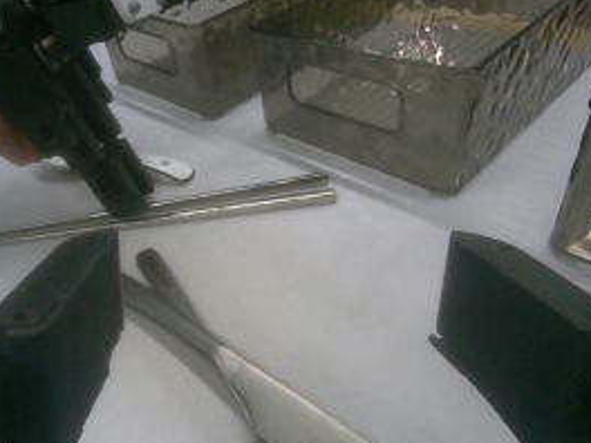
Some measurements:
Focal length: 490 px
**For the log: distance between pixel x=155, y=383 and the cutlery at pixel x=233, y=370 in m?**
0.036m

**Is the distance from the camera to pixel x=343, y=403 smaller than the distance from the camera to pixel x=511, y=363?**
no

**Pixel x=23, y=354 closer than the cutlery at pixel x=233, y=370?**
yes

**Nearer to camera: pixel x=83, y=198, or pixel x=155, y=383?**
pixel x=155, y=383

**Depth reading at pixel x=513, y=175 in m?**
0.301m

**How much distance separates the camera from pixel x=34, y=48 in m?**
0.227m

